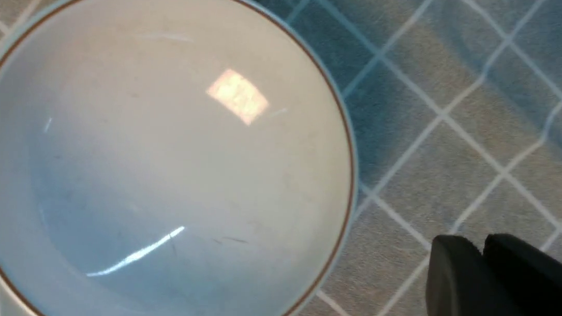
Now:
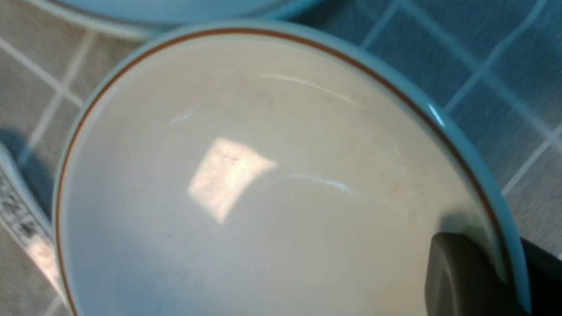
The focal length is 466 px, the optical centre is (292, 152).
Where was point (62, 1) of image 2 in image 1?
out of view
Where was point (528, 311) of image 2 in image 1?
on the gripper
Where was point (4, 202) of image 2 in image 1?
out of view
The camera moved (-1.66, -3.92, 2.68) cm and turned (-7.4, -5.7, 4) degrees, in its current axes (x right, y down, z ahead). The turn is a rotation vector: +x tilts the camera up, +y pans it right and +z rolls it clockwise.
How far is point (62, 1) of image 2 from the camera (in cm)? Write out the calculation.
In image 1: out of view, so can't triangulate
Depth: about 13.6 cm
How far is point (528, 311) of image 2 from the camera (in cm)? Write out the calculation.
In image 1: it moves with the camera, so can't triangulate
Depth: about 9.0 cm
